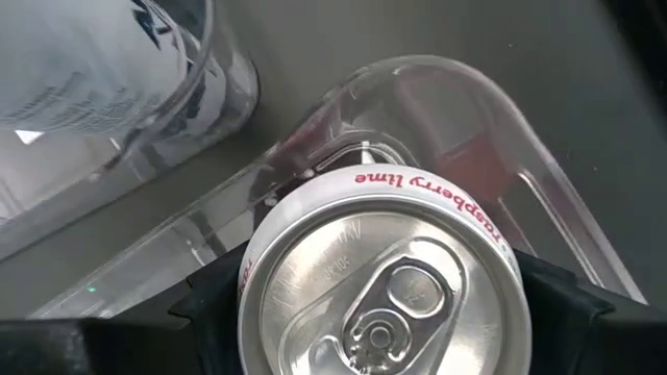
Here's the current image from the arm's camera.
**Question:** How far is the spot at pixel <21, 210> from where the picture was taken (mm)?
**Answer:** The spot at pixel <21, 210> sits about 193 millimeters away.

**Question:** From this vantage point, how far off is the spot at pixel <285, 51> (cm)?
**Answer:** The depth is 19.1 centimeters.

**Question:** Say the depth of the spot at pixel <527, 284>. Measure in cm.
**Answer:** Estimated at 7.5 centimeters.

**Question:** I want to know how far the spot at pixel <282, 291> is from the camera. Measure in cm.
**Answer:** Estimated at 7.2 centimeters.

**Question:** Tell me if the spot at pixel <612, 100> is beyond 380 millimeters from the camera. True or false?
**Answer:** false

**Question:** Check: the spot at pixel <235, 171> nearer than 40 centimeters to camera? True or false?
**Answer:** true

